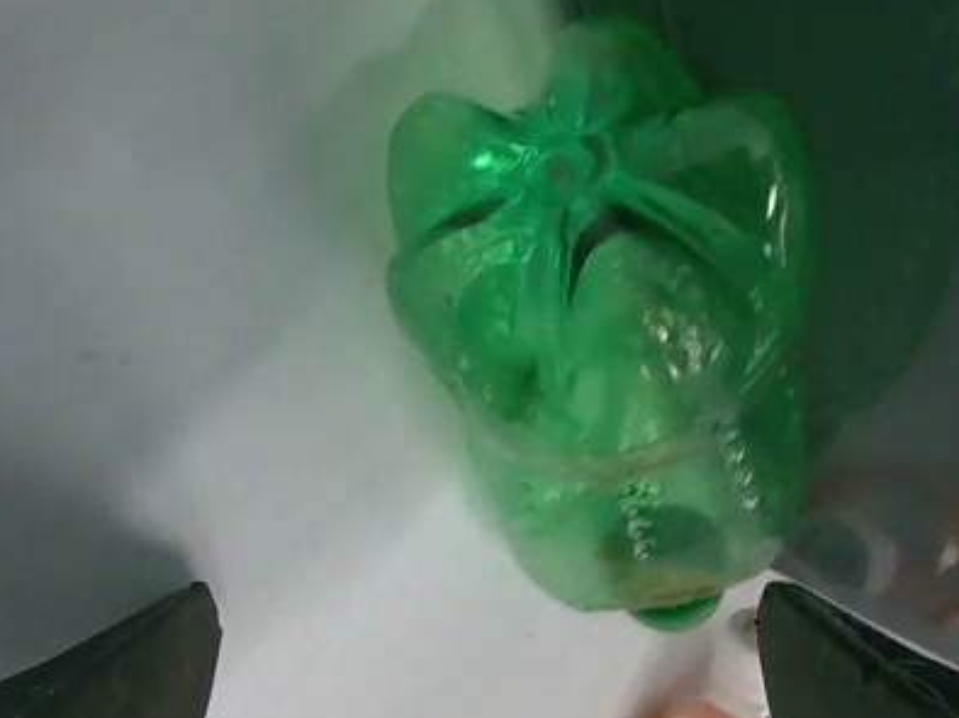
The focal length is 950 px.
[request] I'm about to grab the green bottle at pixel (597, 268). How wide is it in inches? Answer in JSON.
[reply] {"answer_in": 2.2}
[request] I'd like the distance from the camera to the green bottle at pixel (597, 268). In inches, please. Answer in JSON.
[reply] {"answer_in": 4.7}
